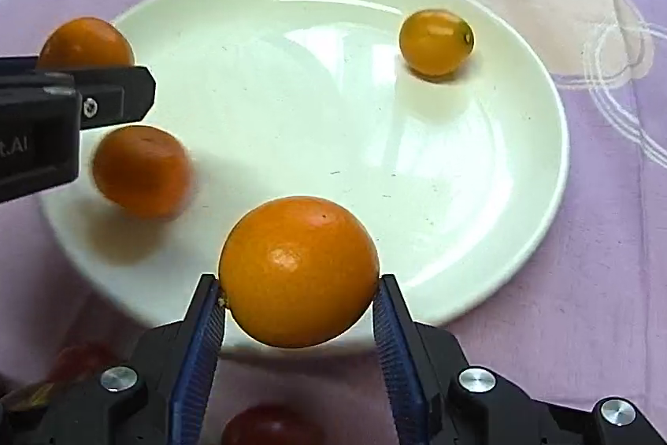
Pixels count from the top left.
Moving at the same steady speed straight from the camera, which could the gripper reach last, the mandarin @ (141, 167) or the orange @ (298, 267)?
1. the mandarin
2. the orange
1.
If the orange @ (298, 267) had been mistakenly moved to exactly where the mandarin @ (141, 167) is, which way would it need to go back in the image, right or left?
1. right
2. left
1.
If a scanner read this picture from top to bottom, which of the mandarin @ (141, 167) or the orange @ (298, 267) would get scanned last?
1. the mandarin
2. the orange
2.
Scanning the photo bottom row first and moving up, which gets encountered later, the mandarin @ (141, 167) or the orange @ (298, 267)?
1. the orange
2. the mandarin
2.
